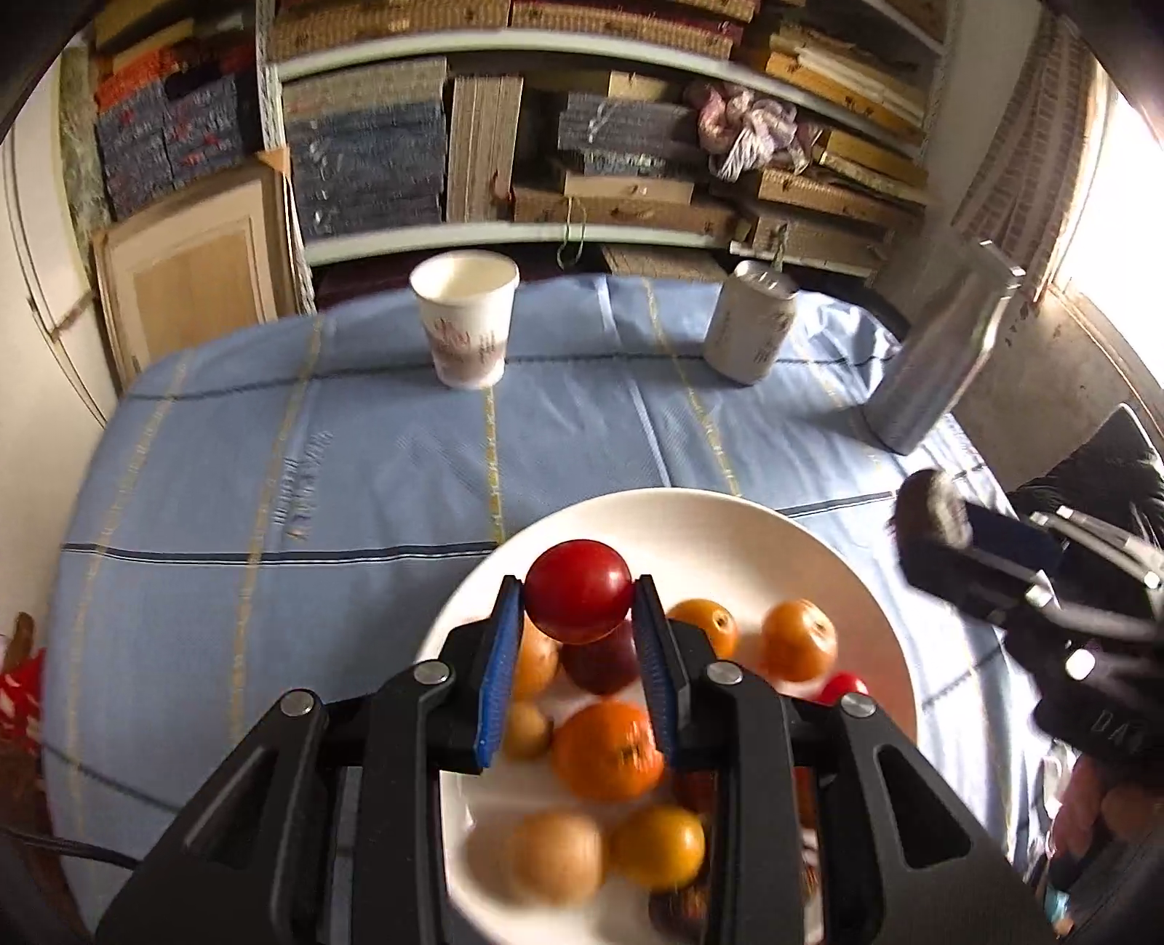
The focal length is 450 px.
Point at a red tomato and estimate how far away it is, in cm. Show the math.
Position in the image: (580, 589)
Edges: (525, 592), (632, 592)
Span in the image = 632 − 525 = 107 px
Actual span ≈ 2.8 cm
Distance from the camera = focal length × actual span / span in the image = 450 × 2.8 / 107 = 11.8 cm
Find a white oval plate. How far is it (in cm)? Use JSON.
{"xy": [725, 549], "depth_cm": 23.7}
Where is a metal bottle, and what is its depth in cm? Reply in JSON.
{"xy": [947, 349], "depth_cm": 25.7}
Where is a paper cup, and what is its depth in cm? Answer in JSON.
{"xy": [455, 280], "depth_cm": 28.5}
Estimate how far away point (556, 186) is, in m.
0.975
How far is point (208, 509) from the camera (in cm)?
23.0
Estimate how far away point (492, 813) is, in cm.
15.1
